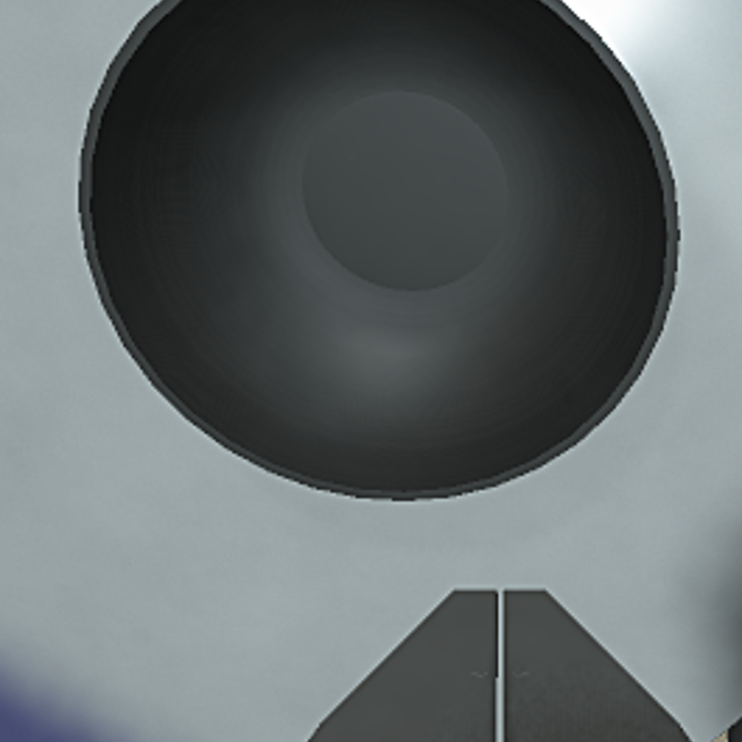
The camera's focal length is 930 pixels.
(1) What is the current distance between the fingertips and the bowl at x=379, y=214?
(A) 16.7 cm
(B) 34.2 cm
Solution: A
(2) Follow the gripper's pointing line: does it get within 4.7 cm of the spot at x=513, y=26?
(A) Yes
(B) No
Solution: B
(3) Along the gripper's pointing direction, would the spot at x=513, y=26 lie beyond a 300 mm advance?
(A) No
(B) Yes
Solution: A
